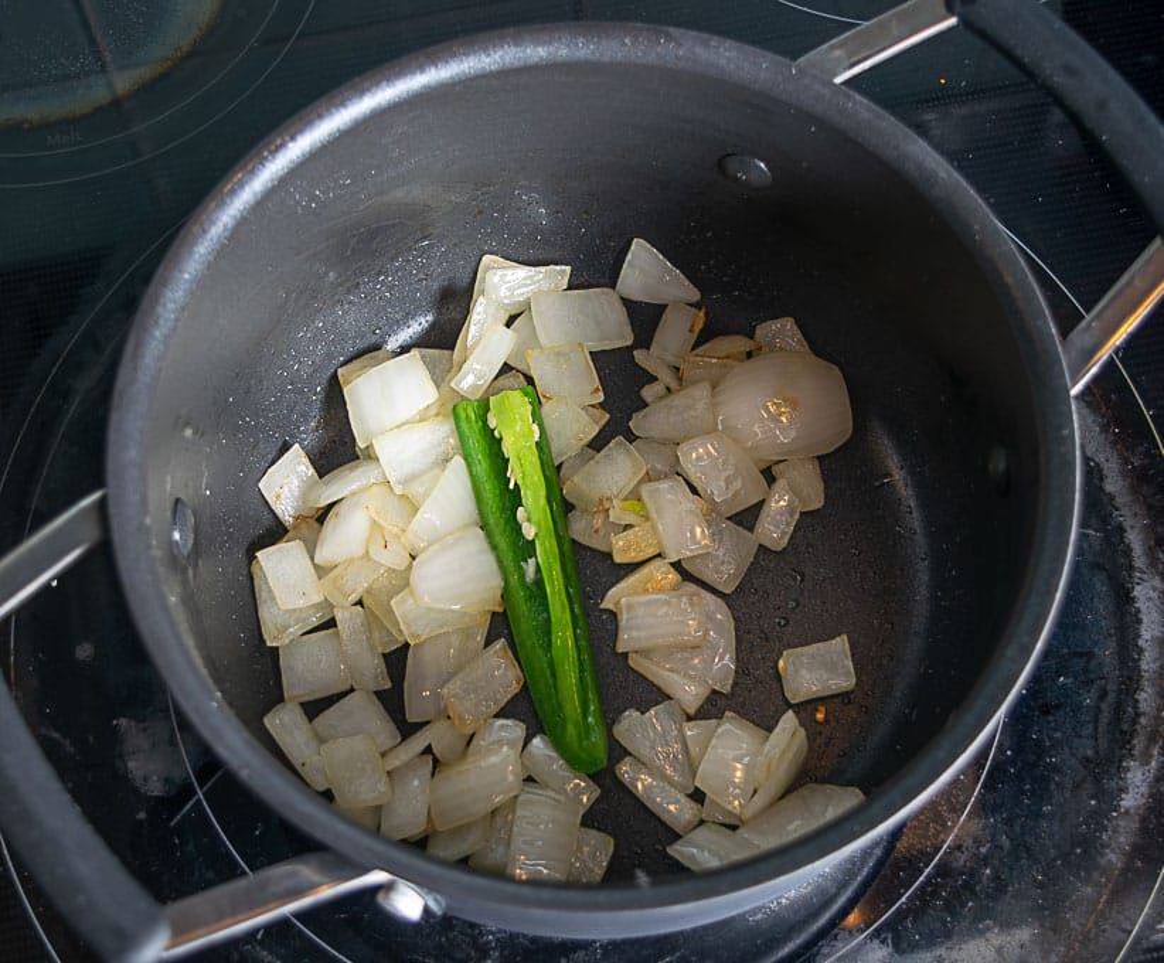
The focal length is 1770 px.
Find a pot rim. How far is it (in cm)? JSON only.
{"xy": [680, 887], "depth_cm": 34.4}
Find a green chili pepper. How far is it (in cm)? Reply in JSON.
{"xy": [535, 565], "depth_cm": 44.1}
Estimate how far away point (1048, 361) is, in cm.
37.9
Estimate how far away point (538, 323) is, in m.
0.463
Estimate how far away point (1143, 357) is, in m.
0.452
